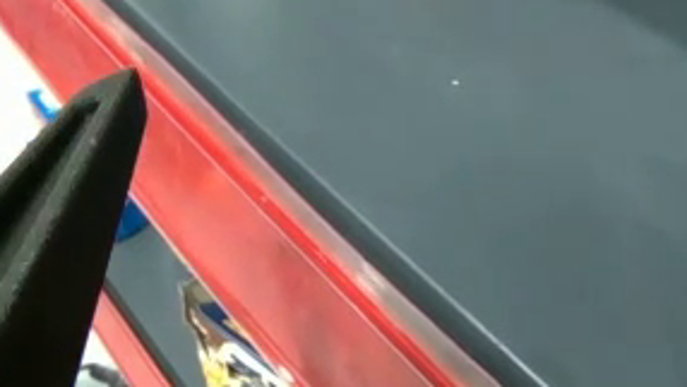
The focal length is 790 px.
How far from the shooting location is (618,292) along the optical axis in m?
0.164

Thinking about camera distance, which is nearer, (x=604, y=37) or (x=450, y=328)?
(x=450, y=328)

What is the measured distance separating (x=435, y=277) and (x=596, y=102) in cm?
7.2

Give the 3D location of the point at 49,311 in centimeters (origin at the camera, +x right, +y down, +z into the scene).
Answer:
(-3.3, 1.3, 9.0)

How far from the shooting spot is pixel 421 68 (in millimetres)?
214

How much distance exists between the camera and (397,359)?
163 millimetres

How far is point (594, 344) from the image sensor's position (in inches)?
6.14

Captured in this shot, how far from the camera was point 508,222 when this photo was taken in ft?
0.581

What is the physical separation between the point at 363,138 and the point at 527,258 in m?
0.052

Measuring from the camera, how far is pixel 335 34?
22.5 cm

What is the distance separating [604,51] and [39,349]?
0.575ft

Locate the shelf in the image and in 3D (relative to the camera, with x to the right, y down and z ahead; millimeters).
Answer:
(589, 183), at (59, -2, 184)

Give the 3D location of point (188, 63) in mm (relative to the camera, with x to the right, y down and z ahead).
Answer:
(-44, -37, 222)

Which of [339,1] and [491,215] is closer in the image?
[491,215]

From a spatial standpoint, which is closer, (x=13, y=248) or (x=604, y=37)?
(x=13, y=248)

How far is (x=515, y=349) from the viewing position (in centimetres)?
15.6

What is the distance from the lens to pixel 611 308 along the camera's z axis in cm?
16.1
